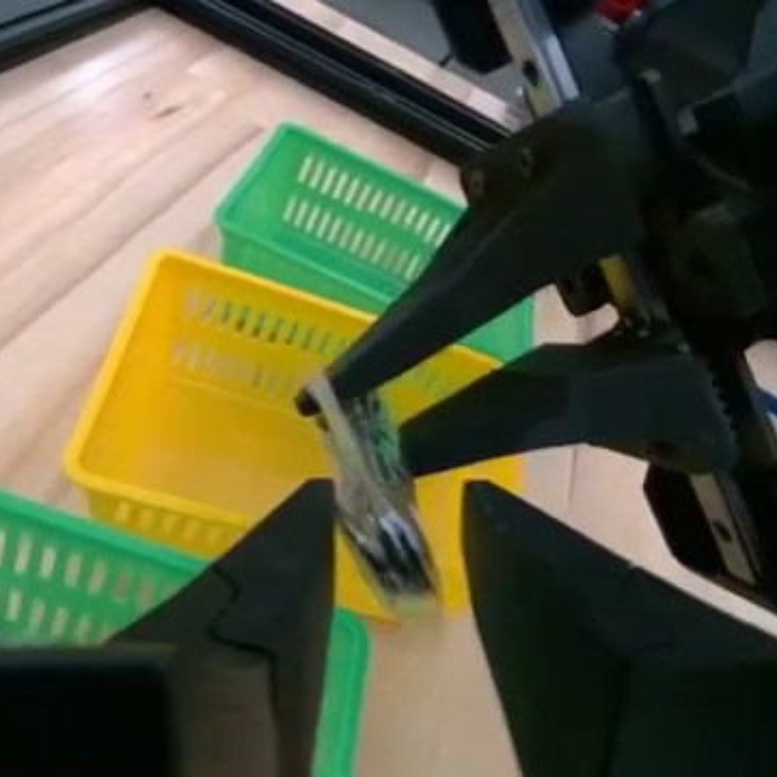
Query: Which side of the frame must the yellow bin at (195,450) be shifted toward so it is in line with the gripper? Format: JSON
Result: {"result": "right"}
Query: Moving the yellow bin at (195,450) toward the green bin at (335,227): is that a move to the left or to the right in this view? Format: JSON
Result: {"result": "right"}
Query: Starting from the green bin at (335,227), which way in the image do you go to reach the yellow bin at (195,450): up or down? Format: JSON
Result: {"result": "down"}
